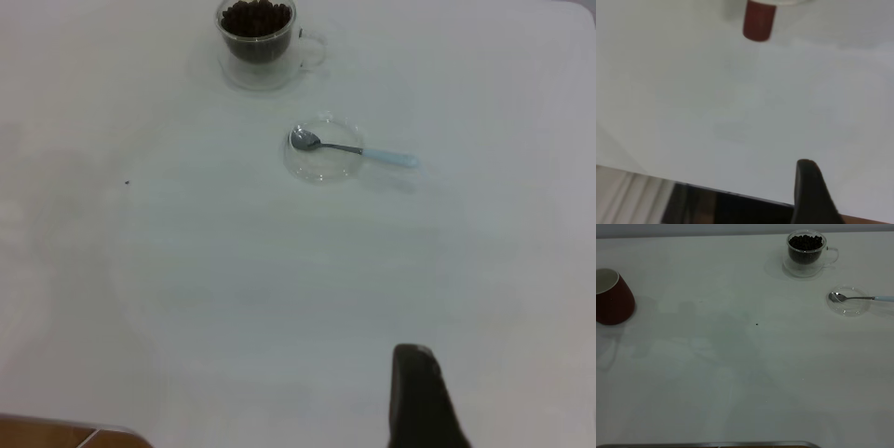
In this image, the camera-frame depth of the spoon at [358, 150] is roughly 59.5 cm.
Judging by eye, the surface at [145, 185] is 58.1 cm from the camera.
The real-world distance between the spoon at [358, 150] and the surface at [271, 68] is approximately 15.6 cm.
